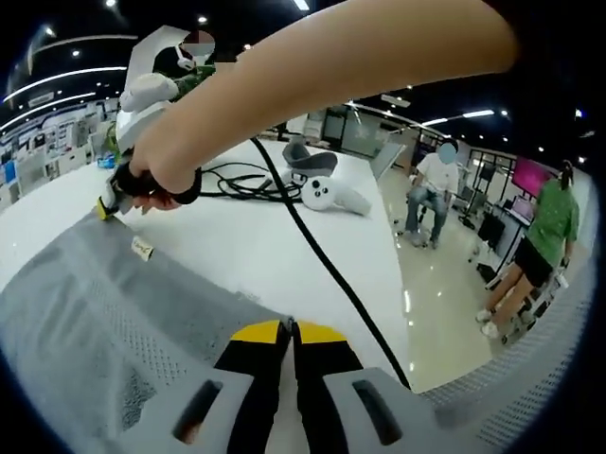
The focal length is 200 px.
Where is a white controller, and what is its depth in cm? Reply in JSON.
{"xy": [323, 193], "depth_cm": 35.7}
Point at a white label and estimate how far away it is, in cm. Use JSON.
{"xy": [146, 254], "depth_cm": 16.9}
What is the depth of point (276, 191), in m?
0.387
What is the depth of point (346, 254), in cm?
25.7
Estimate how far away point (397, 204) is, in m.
3.216
